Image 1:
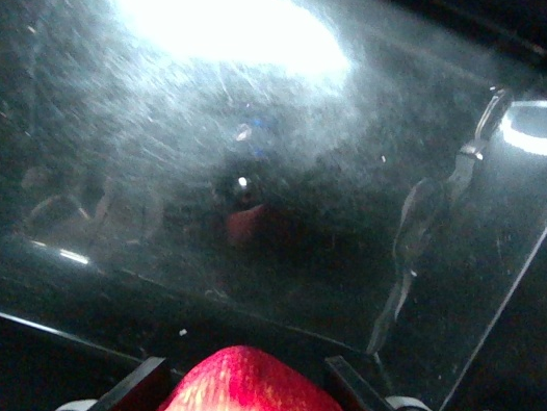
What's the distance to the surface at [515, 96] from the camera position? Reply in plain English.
I'd estimate 18.6 cm.
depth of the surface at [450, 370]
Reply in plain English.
The camera is 22.1 cm from the surface at [450, 370].
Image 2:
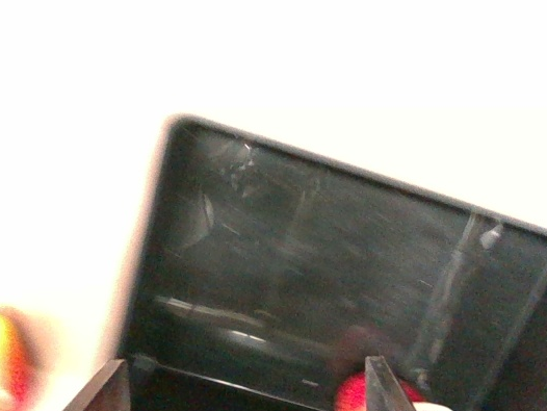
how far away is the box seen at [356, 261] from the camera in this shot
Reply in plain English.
32.8 cm, roughly.
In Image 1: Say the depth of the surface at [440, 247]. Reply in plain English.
Its depth is about 20.5 cm.
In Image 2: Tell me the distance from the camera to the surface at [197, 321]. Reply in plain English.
Somewhere near 34.5 cm.
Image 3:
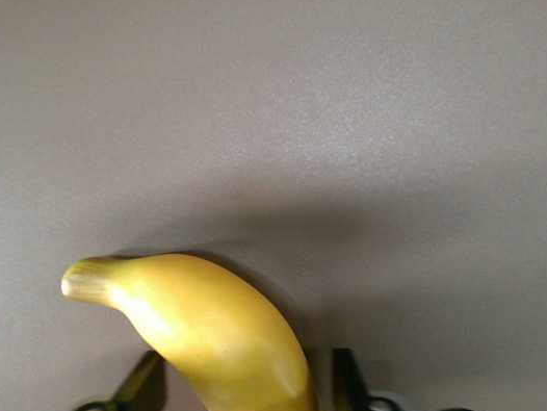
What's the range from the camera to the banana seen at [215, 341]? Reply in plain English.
Depth: 12.8 cm.
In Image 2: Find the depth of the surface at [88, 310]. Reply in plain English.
Roughly 34.8 cm.
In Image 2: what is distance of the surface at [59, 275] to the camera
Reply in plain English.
Roughly 34.1 cm from the viewpoint.
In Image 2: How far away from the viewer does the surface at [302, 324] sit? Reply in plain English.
Somewhere near 34.4 cm.
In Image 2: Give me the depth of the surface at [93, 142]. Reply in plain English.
Depth: 31.3 cm.
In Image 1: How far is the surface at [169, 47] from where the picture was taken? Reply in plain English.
Maybe 17.9 cm.
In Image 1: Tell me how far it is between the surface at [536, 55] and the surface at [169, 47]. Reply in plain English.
Straight line: 16.4 cm.
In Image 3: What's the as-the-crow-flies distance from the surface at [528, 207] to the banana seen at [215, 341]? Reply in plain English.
I get 12.0 cm.
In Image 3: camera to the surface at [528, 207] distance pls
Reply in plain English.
It's 14.5 cm away.
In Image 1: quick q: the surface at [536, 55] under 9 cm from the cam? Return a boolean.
False
